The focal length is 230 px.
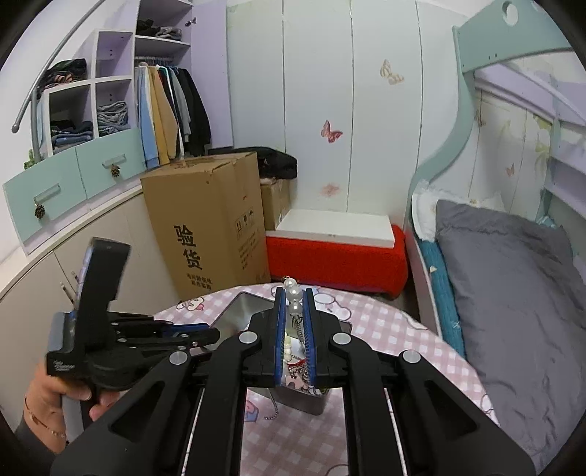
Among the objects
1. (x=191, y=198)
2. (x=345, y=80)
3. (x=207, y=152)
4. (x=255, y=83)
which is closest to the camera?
(x=191, y=198)

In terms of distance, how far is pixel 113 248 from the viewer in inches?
4.46

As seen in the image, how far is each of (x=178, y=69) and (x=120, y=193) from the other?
80.1 centimetres

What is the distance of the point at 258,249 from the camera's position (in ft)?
3.56

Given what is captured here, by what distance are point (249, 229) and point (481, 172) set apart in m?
1.37

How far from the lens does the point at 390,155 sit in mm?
1134

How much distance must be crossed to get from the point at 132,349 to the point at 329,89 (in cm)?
132.2

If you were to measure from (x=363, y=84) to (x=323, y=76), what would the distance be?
0.22 meters

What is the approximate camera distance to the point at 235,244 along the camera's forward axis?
85.5 centimetres

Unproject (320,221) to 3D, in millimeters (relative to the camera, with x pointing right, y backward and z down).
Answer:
(157, -1272, -95)

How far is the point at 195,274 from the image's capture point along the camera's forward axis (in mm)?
977

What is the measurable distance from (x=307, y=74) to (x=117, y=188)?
1138mm

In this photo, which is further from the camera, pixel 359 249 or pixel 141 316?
pixel 359 249

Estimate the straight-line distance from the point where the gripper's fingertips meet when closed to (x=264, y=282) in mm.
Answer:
1107

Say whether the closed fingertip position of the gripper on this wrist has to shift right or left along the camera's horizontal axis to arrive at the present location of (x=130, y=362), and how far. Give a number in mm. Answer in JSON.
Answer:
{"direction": "left", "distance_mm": 104}

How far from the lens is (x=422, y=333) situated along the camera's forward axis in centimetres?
26.5

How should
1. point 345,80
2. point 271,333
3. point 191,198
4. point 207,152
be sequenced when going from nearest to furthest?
point 271,333 → point 191,198 → point 345,80 → point 207,152

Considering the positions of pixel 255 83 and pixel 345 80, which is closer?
pixel 345 80

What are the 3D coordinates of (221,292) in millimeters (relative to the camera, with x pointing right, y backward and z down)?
(-122, -367, 92)

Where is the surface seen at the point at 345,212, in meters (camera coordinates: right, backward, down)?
(0.325, -1.370, -0.158)

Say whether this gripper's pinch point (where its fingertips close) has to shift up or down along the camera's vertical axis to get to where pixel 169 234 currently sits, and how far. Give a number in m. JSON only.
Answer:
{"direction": "up", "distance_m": 0.054}

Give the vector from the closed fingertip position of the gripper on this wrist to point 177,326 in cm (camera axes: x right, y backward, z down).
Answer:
(-12.0, -7.3, 5.5)

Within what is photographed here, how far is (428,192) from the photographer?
1.11 metres

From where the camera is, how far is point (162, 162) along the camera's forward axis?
0.94 m

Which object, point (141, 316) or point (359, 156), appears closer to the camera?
point (141, 316)

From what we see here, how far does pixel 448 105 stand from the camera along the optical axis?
0.87 metres

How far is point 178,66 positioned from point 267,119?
76.5cm
